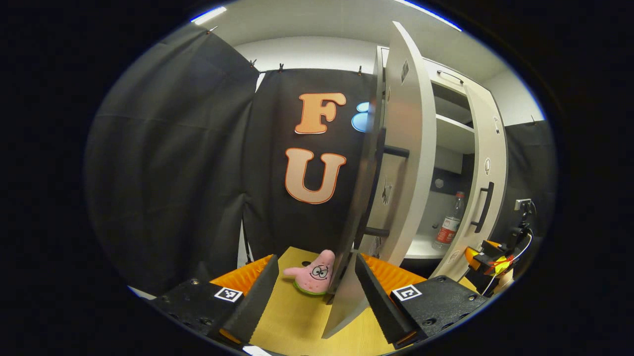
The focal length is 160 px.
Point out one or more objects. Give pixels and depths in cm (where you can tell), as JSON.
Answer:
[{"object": "worktop", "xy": [296, 316]}, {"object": "pink star toy", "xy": [312, 278], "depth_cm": 49.5}]

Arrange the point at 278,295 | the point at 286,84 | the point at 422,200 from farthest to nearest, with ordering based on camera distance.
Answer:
the point at 286,84 → the point at 278,295 → the point at 422,200

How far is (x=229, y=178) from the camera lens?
0.704 m

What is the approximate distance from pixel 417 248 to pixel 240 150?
0.917 metres

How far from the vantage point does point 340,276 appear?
42.7 centimetres

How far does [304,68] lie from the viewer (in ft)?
2.749

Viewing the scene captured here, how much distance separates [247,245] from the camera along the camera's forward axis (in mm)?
802

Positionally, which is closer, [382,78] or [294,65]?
[382,78]

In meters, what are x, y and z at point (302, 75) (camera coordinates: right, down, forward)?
(-0.089, -0.795, 0.832)

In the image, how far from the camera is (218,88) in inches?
21.88

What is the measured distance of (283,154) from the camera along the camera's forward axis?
0.819 meters

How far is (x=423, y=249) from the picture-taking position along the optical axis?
0.379m

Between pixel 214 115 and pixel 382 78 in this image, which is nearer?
pixel 382 78

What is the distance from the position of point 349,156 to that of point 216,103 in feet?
2.430

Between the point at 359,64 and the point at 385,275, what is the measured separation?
48.26 inches

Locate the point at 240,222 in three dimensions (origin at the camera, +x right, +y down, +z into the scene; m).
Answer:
(-0.408, 0.259, 0.763)

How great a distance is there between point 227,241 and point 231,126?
2.194 ft

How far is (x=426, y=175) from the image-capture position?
0.110 meters
